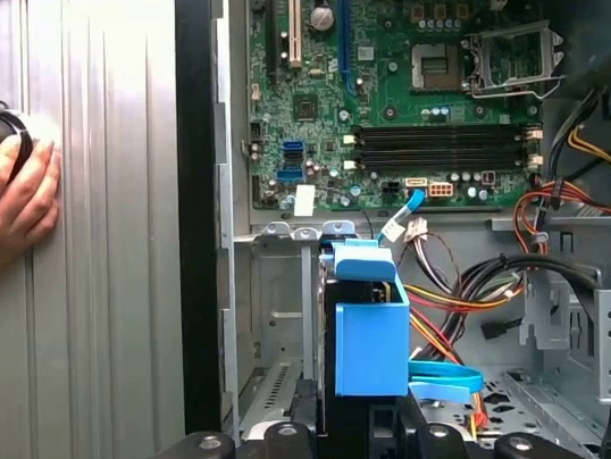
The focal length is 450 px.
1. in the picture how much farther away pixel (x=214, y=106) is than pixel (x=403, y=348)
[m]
Close to 0.113 m.
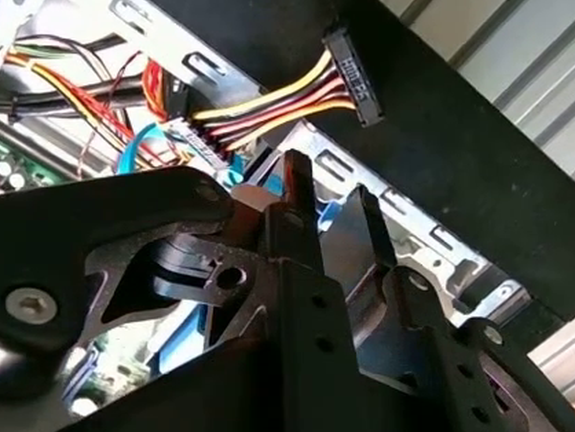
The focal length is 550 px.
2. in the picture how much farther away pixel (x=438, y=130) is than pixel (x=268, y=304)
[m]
Close to 0.061 m.
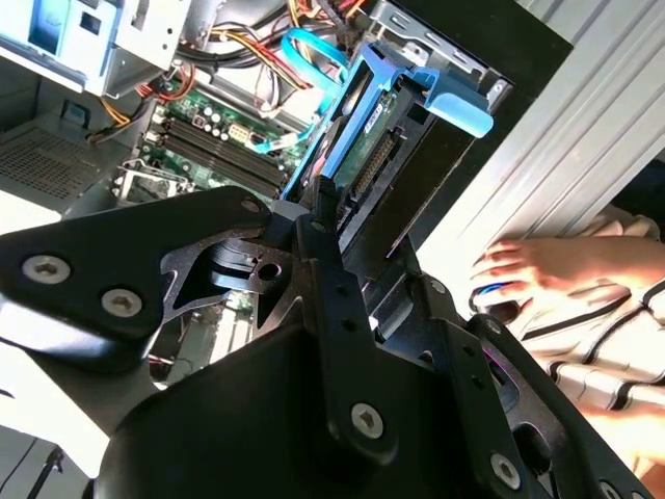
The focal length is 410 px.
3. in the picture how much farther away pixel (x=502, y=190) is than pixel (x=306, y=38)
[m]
Close to 0.209 m.
